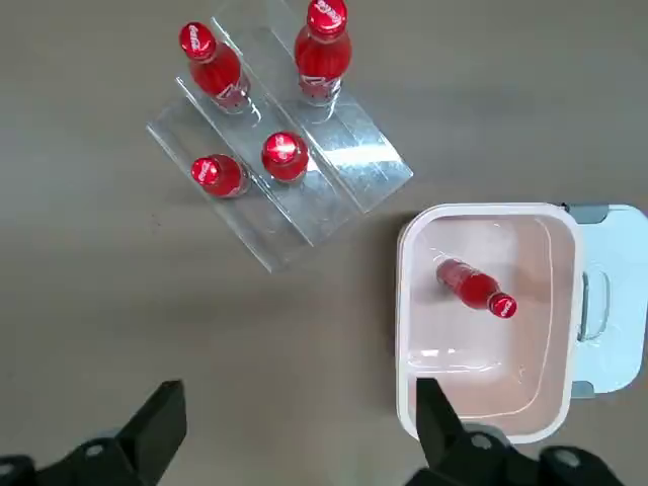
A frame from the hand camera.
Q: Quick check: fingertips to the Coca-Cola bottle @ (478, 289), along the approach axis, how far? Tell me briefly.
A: Looking down the gripper's axis, the fingertips are behind the Coca-Cola bottle @ (478, 289) by 356 mm.
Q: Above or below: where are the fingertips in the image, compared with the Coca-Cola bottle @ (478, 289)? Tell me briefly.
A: The fingertips appear below the Coca-Cola bottle @ (478, 289) in the image.
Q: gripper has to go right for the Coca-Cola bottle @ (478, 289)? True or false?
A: true
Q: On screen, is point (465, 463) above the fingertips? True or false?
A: False.
